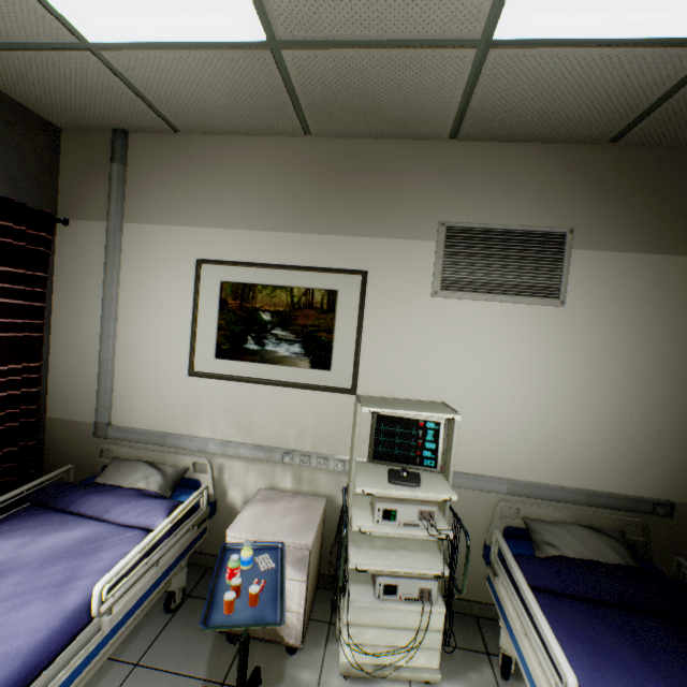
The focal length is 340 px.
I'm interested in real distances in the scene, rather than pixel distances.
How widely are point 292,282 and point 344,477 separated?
1.48 m

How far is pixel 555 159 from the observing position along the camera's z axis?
7.50ft

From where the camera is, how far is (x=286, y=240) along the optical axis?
2527 millimetres

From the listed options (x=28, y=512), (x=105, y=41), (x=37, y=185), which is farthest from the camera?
(x=37, y=185)

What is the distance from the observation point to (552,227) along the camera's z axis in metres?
2.29

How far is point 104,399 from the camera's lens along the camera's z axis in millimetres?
2691

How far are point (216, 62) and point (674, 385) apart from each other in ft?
11.1

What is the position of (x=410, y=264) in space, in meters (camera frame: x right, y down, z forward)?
(0.47, -0.56, 2.42)

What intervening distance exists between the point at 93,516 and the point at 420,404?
2123 mm

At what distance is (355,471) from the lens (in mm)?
2062

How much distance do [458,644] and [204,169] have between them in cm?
371

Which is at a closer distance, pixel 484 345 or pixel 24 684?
pixel 24 684

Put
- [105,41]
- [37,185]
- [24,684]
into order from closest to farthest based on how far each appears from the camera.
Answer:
[24,684], [105,41], [37,185]

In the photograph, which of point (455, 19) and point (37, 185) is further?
point (37, 185)

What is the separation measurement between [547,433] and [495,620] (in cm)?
137

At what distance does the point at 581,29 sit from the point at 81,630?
3.32 meters

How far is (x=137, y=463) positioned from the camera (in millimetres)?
2494

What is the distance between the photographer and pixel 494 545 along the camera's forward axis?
2.19 metres

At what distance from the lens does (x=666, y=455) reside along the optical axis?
2.26 m

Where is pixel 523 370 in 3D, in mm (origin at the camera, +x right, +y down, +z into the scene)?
(1233, 188, 2355)

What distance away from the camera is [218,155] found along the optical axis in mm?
2568

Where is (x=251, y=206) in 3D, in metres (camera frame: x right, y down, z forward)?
(-0.68, -1.02, 2.55)

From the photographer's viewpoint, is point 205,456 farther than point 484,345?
Yes
